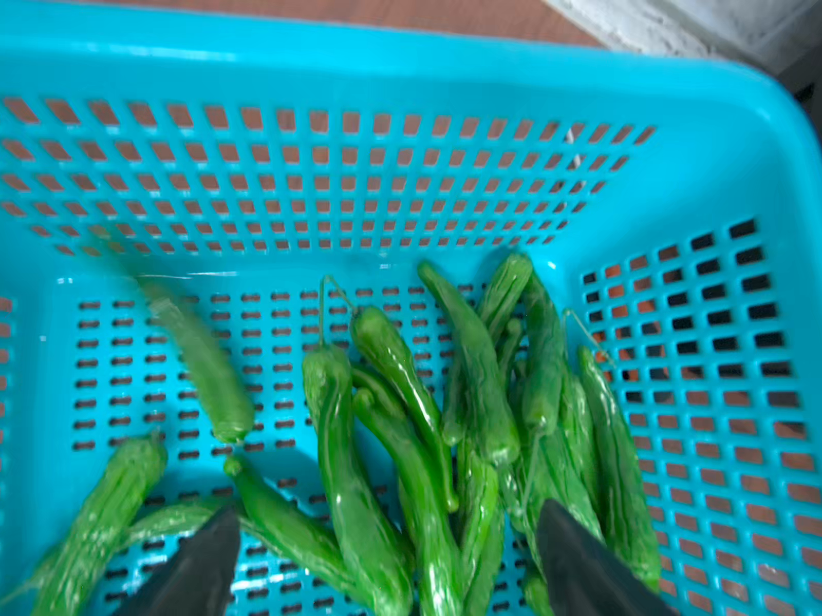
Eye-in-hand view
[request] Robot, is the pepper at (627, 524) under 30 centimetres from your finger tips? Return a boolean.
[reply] true
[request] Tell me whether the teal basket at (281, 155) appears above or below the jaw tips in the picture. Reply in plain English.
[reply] In the picture, the teal basket at (281, 155) is above the jaw tips.
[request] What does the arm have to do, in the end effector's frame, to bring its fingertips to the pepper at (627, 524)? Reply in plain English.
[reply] Using the gripper's own axes, the move from the fingertips to the pepper at (627, 524) is 11 centimetres right, 7 centimetres down and 4 centimetres forward.
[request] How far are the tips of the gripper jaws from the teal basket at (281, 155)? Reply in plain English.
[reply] Distance from the claw tips to the teal basket is estimated at 12 centimetres.
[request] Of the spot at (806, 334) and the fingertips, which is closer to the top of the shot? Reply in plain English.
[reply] The spot at (806, 334) is nearer the top of the shot than the fingertips.
